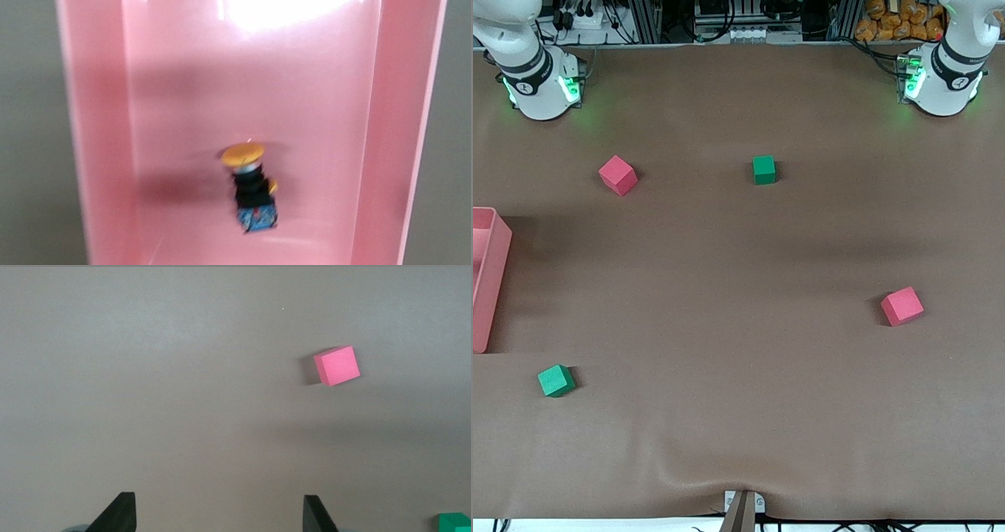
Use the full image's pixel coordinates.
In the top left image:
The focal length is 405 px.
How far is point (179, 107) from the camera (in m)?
0.371
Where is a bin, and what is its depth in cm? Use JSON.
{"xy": [421, 125], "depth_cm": 26.9}
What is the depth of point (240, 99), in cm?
36.4
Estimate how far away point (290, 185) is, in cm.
38.9
